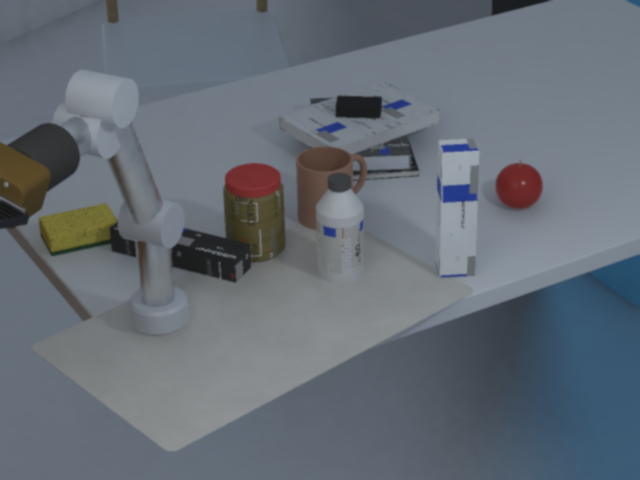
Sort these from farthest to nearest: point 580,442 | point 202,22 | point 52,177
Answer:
point 202,22, point 580,442, point 52,177

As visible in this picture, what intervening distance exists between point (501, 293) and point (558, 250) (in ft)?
0.399

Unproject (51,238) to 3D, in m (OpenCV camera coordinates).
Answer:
(-0.365, -0.002, 2.151)

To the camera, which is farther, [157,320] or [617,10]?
[617,10]

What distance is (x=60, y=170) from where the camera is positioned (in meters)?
1.694

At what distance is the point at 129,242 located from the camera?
7.048ft

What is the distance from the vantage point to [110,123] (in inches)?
69.50

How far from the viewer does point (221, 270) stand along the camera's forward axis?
2.096 meters

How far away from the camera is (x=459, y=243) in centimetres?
207.1

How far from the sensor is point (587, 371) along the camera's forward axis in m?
3.444

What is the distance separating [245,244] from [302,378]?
269mm

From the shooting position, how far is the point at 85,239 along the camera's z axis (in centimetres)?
217.2

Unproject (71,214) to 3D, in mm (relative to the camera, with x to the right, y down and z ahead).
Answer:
(-346, -36, 2204)

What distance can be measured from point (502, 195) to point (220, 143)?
18.68 inches

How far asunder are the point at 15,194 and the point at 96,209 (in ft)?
1.965

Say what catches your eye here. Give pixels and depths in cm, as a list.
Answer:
- box (358, 107): 238.4 cm
- bottle (340, 232): 205.0 cm

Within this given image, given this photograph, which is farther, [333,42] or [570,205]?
[333,42]

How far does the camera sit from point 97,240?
2180mm
